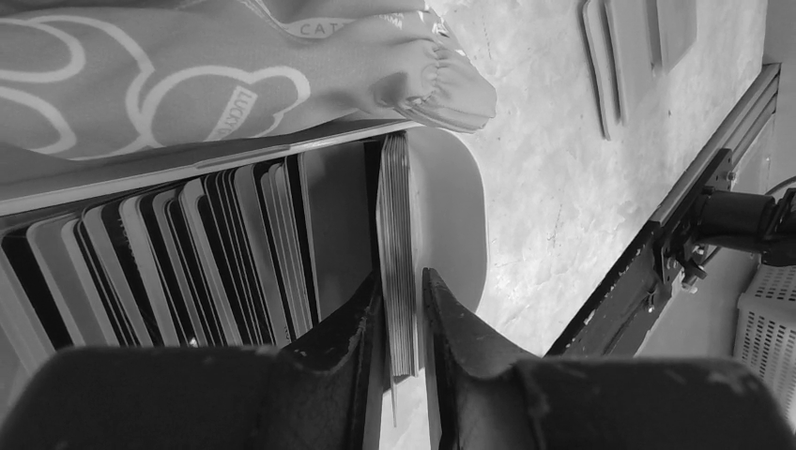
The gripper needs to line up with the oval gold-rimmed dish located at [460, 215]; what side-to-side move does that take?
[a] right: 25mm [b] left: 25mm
a
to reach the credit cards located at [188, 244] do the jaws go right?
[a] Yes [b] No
b
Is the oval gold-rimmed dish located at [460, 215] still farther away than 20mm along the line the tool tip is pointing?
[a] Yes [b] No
a
